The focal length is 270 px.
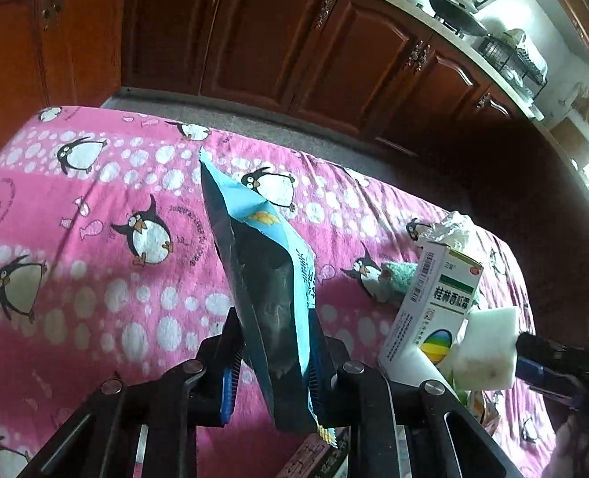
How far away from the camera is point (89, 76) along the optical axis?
0.64 meters

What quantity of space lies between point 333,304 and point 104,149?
255 mm

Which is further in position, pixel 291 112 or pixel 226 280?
pixel 291 112

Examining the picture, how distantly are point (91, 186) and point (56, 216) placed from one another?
41 mm

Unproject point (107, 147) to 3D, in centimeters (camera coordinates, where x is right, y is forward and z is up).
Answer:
(-17.8, 20.6, 9.2)

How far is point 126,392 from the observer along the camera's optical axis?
0.194 ft

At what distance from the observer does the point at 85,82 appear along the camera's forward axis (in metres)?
0.63

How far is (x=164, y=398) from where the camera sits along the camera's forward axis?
56 mm

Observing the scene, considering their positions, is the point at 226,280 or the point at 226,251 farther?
the point at 226,280

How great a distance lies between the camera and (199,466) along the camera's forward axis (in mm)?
115

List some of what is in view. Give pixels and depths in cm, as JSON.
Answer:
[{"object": "pink penguin cloth", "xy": [78, 229], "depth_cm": 16.0}, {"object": "light blue snack bag", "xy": [258, 273], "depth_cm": 8.1}]

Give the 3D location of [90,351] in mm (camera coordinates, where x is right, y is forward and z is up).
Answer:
(-130, 126, -71)

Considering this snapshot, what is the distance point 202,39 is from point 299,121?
1.909 ft

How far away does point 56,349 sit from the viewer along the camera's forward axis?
114 mm

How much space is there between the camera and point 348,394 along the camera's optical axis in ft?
0.23

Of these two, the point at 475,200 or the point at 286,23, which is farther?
the point at 475,200

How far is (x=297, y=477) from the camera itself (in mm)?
109

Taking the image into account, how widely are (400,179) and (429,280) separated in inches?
51.54
